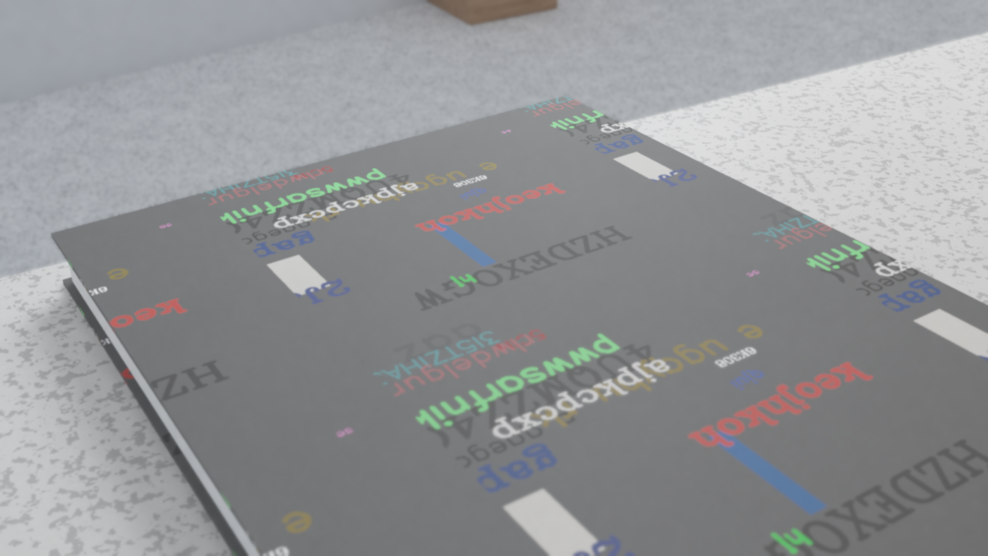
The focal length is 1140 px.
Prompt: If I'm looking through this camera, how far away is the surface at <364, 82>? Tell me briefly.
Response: The depth of the surface at <364, 82> is 2.43 m.

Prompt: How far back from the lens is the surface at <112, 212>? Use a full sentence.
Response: The z-distance from the camera to the surface at <112, 212> is 1.93 m.

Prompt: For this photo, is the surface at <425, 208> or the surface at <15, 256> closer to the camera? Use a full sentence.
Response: Looking at the surface at <425, 208> and the surface at <15, 256>, what sits nearer the lens is the surface at <425, 208>.

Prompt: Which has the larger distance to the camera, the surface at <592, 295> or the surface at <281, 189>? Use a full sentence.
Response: Of the pair the surface at <592, 295> and the surface at <281, 189>, the one farther out is the surface at <281, 189>.

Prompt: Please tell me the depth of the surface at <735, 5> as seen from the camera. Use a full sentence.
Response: The z-distance from the camera to the surface at <735, 5> is 2.83 m.

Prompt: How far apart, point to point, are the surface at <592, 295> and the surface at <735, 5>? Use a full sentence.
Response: Measured point to point, the surface at <592, 295> and the surface at <735, 5> are 2.79 m apart.

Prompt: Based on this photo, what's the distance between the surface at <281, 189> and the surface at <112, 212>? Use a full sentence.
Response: In the real scene, the surface at <281, 189> and the surface at <112, 212> are separated by 1.80 m, point to point.

